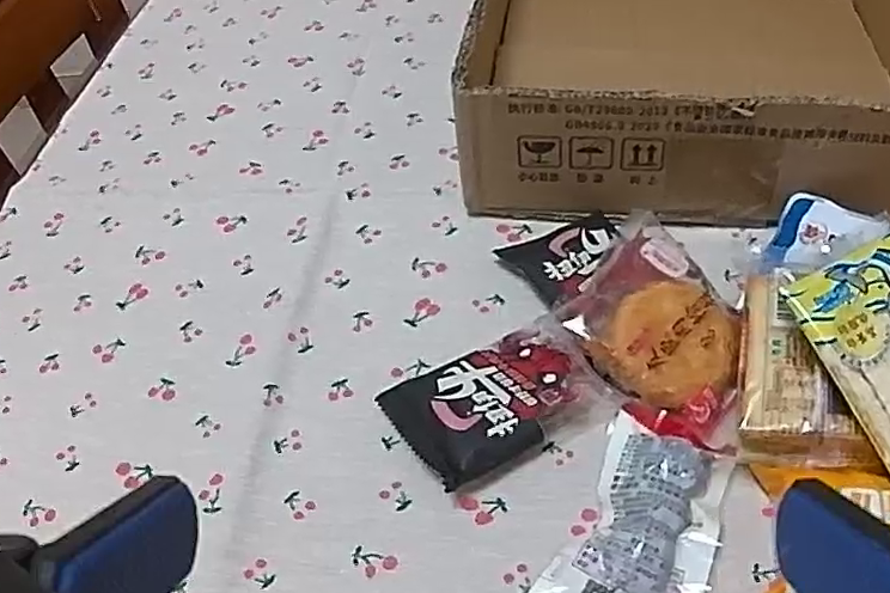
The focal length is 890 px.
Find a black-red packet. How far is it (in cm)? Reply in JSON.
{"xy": [488, 408], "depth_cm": 35.4}
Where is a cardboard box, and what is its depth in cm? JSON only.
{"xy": [688, 62], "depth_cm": 52.8}
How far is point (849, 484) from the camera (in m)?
0.310
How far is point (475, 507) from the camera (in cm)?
34.3
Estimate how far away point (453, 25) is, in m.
0.588
